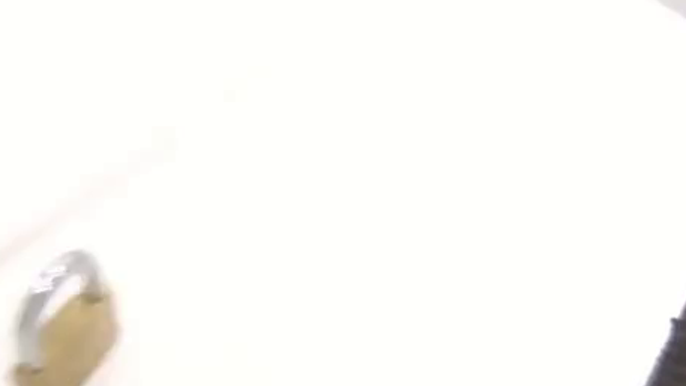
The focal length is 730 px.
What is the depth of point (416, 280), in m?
0.303
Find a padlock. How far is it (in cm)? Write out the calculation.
Location: (66, 334)
Endpoints: (15, 385), (103, 280)
Span in the image = √((103 − 15)² + (385 − 280)²) = 137 px
True span ≈ 4.2 cm
Distance from the camera = focal length × true span / span in the image = 730 × 4.2 / 137 = 22.4 cm
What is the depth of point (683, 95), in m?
0.395
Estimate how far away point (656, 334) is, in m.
0.307
